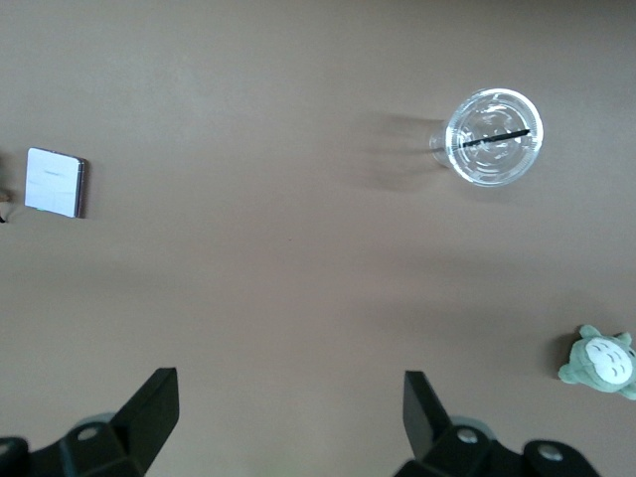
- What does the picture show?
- A view down onto a plain greyish-beige surface with a few small objects on it and dark gripper fingers at the bottom edge.
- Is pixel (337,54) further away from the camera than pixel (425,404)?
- yes
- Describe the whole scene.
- A few objects are spread out on a plain greyish-beige surface: a clear cup, a shiny flat rectangular item and a grey-green plush toy. Two black gripper fingers reach in from the bottom edge, and the objects cast soft shadows.
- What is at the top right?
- A clear plastic cup
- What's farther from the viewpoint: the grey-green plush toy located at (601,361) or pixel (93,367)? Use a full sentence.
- From the camera's viewpoint, the farther of the grey-green plush toy located at (601,361) and pixel (93,367) is pixel (93,367).
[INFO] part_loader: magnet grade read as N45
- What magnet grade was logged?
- N45
